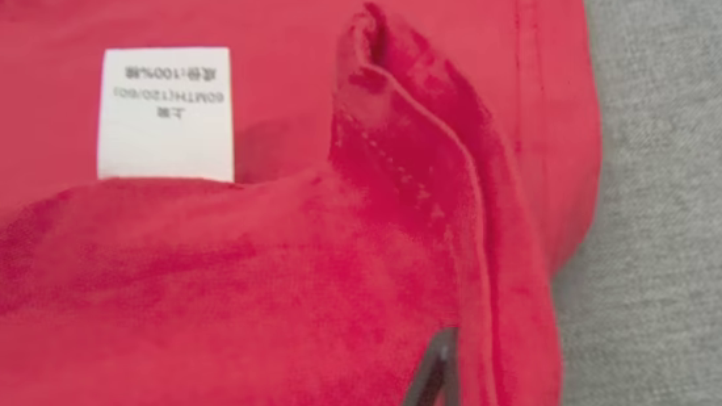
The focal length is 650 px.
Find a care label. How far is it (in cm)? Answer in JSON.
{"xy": [167, 90], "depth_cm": 13.7}
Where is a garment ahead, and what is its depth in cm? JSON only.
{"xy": [9, 385], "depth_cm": 13.1}
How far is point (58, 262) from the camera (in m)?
0.14
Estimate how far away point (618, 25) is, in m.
0.16
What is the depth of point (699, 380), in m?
0.11
